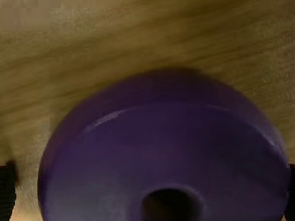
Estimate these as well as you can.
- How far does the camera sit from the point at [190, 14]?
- That's 7.7 cm.
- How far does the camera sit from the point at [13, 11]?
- That's 7.3 cm.
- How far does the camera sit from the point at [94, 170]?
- That's 7.7 cm.
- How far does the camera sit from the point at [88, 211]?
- That's 8.3 cm.
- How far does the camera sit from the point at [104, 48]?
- That's 8.0 cm.
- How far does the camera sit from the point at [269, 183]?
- That's 8.3 cm.
